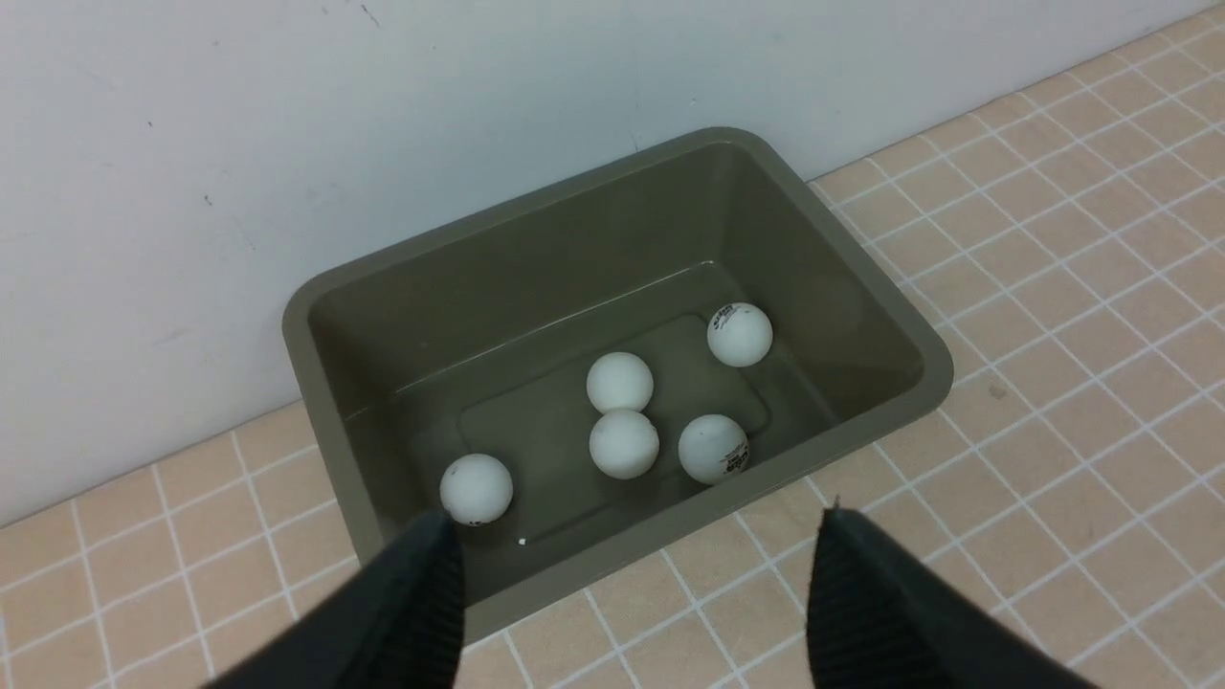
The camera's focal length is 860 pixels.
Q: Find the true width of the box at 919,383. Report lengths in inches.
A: About 12.1 inches
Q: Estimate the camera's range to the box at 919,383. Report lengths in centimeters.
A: About 43.8 centimeters
